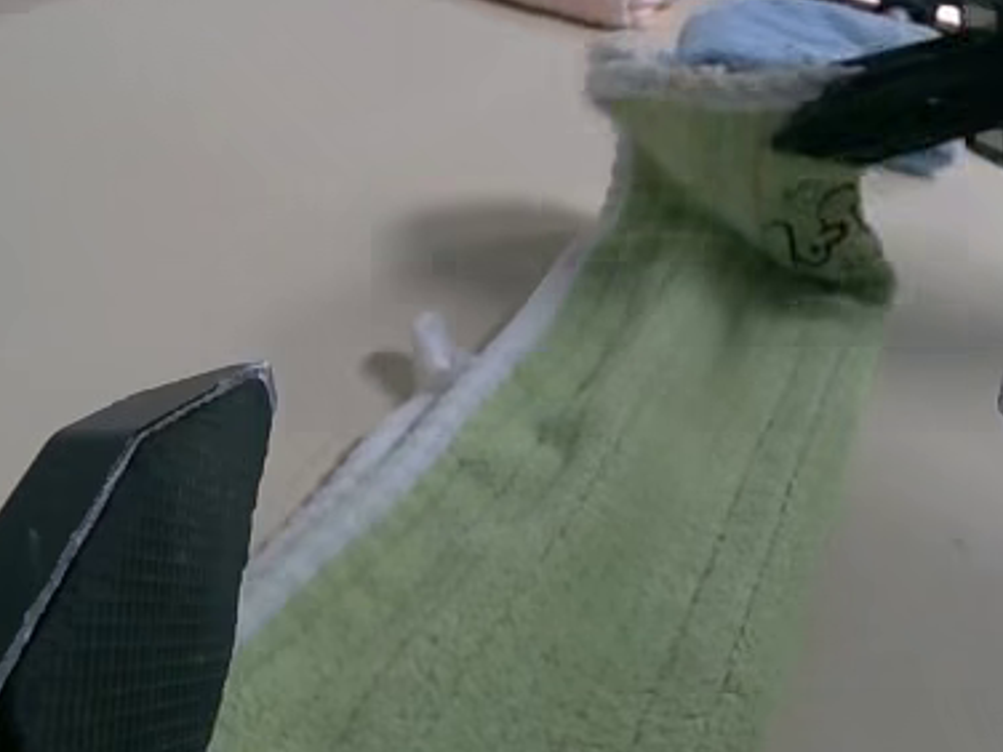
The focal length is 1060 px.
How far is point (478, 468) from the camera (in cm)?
26.2
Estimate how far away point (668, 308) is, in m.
0.352
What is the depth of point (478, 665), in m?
0.208
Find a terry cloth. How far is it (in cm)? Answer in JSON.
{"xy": [521, 630], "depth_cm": 21.8}
